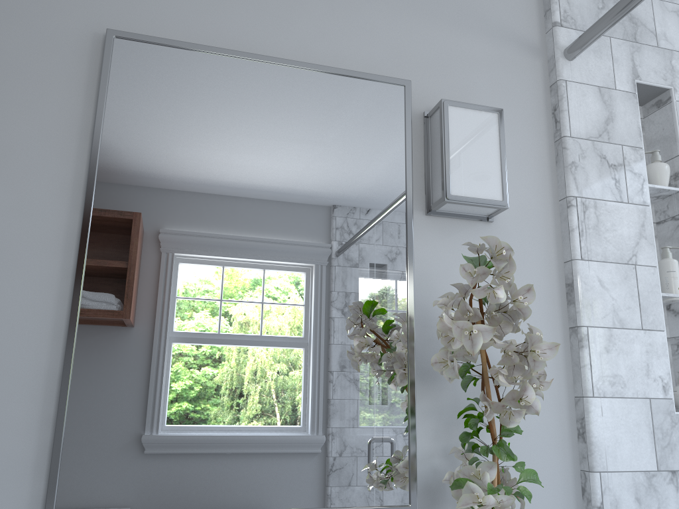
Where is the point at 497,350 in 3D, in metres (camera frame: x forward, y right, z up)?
(1.35, 0.36, -0.22)

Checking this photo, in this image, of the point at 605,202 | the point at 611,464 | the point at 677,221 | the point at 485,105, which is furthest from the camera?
the point at 605,202

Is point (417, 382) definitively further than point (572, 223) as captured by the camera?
No

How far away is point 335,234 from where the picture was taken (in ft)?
4.20

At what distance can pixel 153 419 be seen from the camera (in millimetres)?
1095

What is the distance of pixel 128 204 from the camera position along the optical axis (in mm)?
1175

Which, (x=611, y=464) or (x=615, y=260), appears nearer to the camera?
(x=611, y=464)

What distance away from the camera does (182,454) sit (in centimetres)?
109

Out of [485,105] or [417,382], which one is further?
[485,105]

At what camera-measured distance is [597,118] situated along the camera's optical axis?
5111 mm

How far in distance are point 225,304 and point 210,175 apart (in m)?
0.28

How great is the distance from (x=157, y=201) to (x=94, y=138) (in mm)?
176

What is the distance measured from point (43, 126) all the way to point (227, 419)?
27.3 inches

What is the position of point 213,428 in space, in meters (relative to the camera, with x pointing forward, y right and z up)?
(1.12, -0.24, -0.33)

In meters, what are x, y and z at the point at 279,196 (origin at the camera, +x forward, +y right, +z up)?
(1.27, -0.13, 0.12)

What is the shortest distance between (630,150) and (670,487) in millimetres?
2636

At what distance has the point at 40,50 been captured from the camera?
122 cm

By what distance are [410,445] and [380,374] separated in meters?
0.15

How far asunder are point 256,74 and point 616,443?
3669 mm

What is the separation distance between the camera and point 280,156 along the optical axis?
1.29m

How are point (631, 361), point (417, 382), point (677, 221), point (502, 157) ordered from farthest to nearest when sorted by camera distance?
point (677, 221)
point (631, 361)
point (502, 157)
point (417, 382)

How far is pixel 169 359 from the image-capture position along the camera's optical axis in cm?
113

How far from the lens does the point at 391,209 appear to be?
1.33 meters
